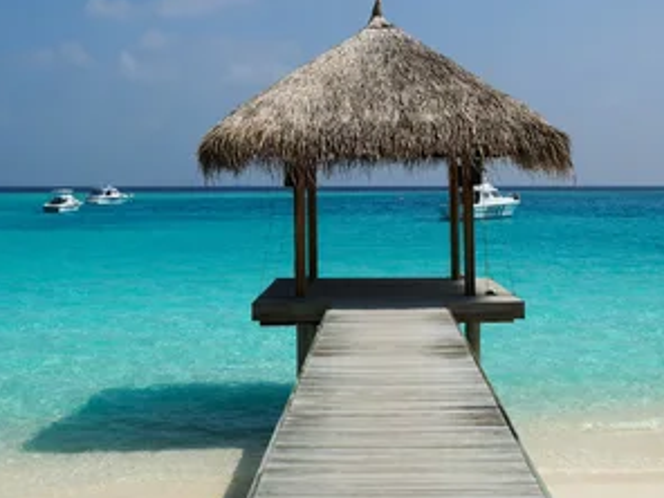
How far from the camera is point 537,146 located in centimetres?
815

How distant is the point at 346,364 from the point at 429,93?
121 inches

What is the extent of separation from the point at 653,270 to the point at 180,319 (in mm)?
13915

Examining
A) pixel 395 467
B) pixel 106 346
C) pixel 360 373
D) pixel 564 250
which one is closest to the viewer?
pixel 395 467

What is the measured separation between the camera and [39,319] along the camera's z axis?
16.0 meters

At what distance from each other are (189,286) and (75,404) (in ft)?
35.6

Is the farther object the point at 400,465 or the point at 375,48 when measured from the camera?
the point at 375,48

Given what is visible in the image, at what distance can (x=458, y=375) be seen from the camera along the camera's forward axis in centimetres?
593

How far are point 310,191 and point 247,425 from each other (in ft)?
8.04

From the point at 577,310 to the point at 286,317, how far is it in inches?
380

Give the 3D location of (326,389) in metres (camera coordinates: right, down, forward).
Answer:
(-0.03, 0.85, 5.69)

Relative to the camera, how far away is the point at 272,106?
326 inches

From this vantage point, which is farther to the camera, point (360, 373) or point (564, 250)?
point (564, 250)

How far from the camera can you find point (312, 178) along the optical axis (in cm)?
879

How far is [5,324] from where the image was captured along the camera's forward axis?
1554 centimetres

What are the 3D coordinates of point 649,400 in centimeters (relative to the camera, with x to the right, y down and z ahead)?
(330, 157, 958)

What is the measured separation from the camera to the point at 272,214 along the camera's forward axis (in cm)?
7345

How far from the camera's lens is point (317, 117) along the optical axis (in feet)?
26.5

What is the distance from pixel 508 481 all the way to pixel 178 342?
9930 mm

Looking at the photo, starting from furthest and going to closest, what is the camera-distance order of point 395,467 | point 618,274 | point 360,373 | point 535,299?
1. point 618,274
2. point 535,299
3. point 360,373
4. point 395,467

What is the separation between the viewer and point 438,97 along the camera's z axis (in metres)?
8.29

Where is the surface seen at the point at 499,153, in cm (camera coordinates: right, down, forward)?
(147, -84, 808)
